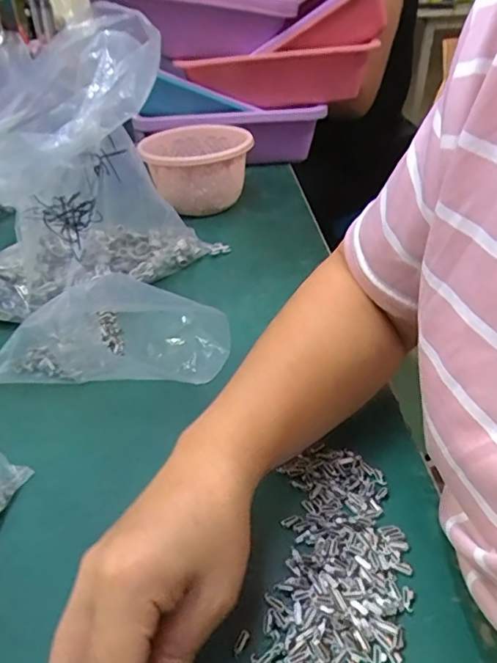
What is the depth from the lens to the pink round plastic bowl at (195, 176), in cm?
68.1
